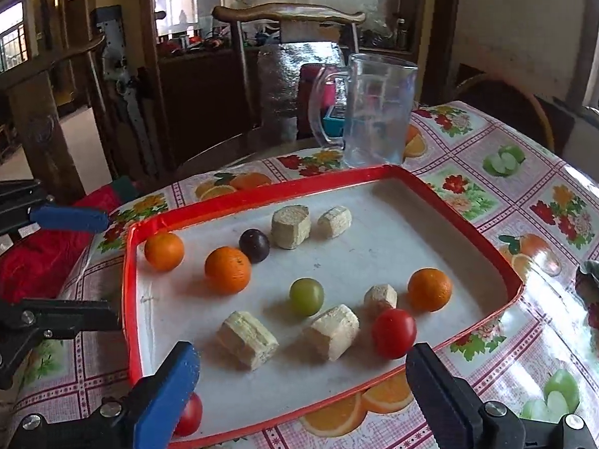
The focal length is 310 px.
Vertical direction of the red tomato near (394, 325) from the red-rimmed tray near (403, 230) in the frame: down
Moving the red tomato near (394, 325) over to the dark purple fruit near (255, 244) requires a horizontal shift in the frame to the left.
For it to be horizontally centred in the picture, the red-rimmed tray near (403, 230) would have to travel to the left.
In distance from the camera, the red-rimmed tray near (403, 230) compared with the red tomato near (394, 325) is farther.
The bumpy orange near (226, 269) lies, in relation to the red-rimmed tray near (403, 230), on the left side of it in the image.
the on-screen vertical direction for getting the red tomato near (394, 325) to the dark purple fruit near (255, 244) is up
